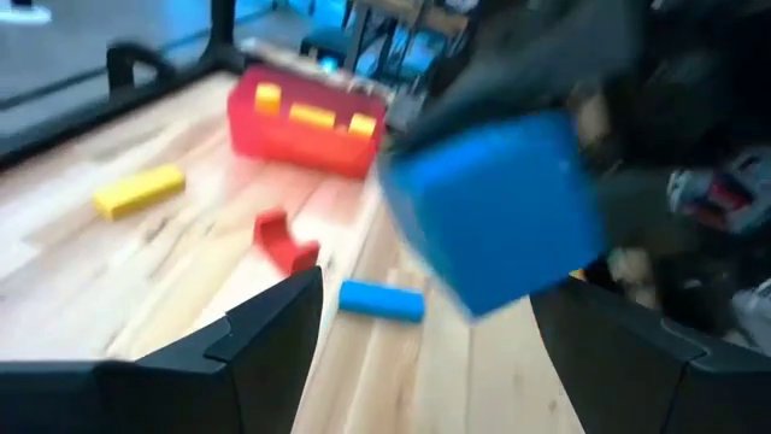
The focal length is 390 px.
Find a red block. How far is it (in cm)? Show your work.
Pixel: (269, 136)
Edges: (228, 105), (380, 136)
Apparent span = sqrt((380 - 228)^2 + (136 - 105)^2) = 155 px
True span: about 17.8 cm
Distance from the camera = focal length * true span / apparent span = 390 * 17.8 / 155 = 44.8 cm
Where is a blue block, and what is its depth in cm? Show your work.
Pixel: (368, 299)
Edges: (340, 293), (423, 309)
Apparent span = sqrt((423 - 340)^2 + (309 - 293)^2) = 85 px
True span: about 7.5 cm
Distance from the camera = focal length * true span / apparent span = 390 * 7.5 / 85 = 34.4 cm
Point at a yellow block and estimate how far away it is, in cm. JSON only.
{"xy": [127, 197], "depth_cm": 34.8}
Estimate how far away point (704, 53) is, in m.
0.12
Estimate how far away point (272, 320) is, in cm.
7.3
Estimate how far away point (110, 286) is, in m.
0.29
